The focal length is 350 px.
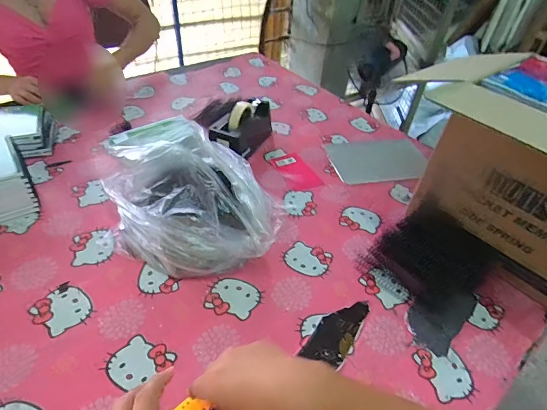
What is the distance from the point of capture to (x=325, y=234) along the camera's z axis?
706mm

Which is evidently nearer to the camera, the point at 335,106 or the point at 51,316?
the point at 51,316

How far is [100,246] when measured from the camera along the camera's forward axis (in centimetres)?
63.3

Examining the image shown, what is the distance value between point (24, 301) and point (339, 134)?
826 millimetres

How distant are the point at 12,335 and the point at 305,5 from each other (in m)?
2.146

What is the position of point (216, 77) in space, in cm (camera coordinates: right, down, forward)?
(-19.5, -43.8, 121.5)

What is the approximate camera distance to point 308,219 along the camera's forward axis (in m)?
0.734

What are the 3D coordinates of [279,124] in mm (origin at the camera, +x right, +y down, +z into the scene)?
(16, -230, 1009)

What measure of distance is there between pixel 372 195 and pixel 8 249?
28.32 inches

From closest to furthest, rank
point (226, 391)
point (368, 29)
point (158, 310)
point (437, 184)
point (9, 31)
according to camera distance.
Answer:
point (226, 391) < point (158, 310) < point (437, 184) < point (9, 31) < point (368, 29)

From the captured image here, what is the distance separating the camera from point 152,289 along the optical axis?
0.580 meters

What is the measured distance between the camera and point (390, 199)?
796 millimetres

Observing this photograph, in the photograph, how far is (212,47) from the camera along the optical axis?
1947 millimetres

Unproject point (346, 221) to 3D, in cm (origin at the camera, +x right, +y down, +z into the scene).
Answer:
(15.3, 3.5, 74.0)

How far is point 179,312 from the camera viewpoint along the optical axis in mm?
553

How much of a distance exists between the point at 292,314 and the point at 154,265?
24.6cm

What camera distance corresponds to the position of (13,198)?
638 millimetres

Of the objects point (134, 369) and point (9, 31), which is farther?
point (9, 31)

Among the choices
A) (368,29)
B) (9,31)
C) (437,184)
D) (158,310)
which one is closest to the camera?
(158,310)

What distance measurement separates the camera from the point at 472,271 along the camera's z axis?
638 mm

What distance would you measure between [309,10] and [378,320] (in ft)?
6.526

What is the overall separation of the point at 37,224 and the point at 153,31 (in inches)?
33.26

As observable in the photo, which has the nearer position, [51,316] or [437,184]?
[51,316]
